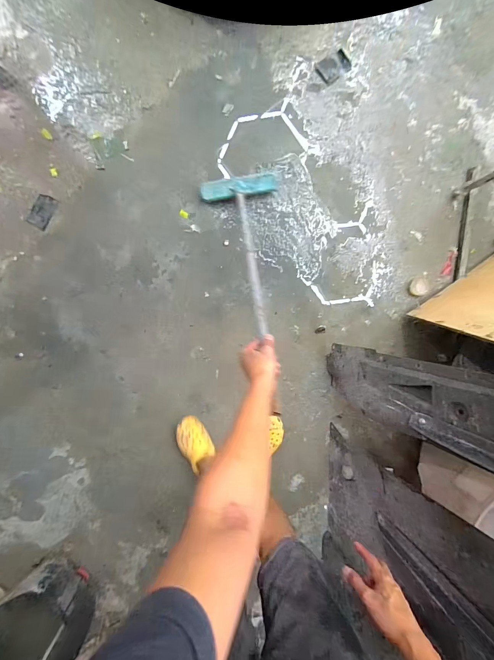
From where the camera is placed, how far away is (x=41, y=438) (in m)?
1.112

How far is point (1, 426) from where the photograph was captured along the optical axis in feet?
3.734

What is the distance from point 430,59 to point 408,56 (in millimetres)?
70

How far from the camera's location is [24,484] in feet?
3.679

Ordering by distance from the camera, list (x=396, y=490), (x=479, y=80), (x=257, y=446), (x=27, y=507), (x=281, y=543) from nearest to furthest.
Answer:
1. (x=257, y=446)
2. (x=281, y=543)
3. (x=396, y=490)
4. (x=479, y=80)
5. (x=27, y=507)

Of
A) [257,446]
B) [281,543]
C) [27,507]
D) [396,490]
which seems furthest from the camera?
[27,507]

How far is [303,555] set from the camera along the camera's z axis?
0.627 meters

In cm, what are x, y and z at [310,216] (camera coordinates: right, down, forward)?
(22.1, -39.1, 105.5)

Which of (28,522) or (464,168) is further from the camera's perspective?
(28,522)

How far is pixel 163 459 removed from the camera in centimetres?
113.0

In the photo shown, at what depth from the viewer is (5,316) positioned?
1.079m

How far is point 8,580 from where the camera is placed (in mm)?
1118

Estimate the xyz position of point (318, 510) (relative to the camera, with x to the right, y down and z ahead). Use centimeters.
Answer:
(26.9, 67.5, 114.3)

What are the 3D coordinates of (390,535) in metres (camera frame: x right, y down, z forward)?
(0.392, 0.562, 0.834)

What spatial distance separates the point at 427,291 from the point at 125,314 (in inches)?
41.90

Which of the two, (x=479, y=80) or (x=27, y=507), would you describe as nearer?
(x=479, y=80)

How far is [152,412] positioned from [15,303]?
2.033 ft

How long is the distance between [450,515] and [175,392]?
854mm

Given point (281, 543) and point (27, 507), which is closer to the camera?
point (281, 543)

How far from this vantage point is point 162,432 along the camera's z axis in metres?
1.118

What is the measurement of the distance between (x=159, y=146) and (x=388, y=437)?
1.295 metres

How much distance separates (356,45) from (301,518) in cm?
162.5

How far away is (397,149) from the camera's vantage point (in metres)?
1.025
